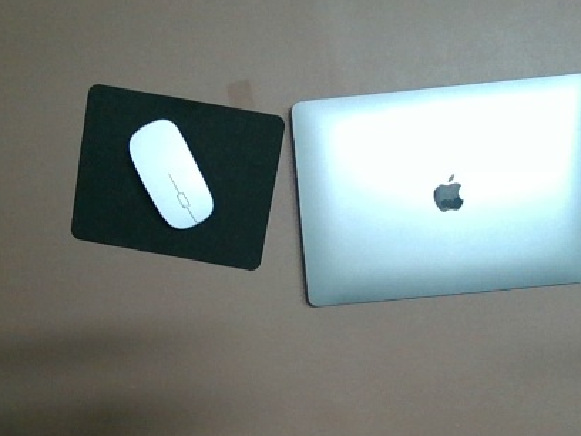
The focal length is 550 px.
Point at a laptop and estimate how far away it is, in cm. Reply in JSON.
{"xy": [439, 191], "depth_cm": 56.8}
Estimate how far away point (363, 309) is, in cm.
59.6
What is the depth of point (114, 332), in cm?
60.9
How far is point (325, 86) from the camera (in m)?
0.561
